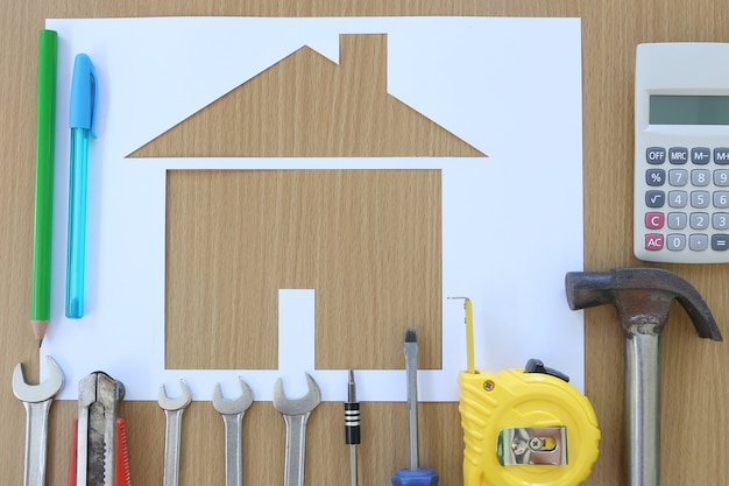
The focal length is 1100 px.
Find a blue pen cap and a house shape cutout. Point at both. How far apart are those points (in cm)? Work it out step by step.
Blue pen cap: pixel (84, 94), depth ≈ 60.8 cm
House shape cutout: pixel (308, 216), depth ≈ 61.5 cm
Difference in the image plane ≈ 14.1 cm
Depth difference = 61.5 − 60.8 = 0.7 cm
Straight-line distance = √(difference in the image plane² + depth difference²) = √(14.1² + 0.7²) = 14.1 cm
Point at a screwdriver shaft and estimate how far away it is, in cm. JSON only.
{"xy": [412, 394], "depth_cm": 59.7}
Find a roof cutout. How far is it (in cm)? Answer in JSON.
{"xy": [310, 114], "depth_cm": 61.8}
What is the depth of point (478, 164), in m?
0.616
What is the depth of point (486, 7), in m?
0.620
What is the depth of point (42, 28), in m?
0.621
